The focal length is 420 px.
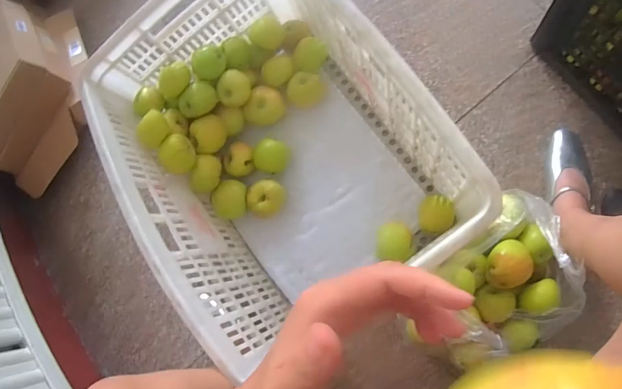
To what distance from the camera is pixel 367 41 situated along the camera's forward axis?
1.506 ft

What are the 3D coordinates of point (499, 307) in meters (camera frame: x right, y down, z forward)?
(0.264, 0.166, 0.542)

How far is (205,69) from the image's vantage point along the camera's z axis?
26.02 inches

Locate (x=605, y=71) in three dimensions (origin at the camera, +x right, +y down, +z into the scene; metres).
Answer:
(0.468, -0.208, 0.539)

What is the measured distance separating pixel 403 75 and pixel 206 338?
0.36m

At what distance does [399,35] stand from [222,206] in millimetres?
443

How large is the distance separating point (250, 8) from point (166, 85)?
0.20m

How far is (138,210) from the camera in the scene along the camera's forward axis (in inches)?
19.95

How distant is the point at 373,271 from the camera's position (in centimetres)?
18.1

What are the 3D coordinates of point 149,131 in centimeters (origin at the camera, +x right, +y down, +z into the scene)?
(-25.8, -9.4, 61.7)

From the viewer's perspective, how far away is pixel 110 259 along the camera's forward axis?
828 mm

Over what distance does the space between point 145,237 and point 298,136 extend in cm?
33.4

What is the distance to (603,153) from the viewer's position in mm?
606

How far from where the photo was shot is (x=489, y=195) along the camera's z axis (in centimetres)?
39.2

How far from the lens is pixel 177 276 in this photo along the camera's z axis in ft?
1.61

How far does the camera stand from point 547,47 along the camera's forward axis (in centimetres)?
62.6
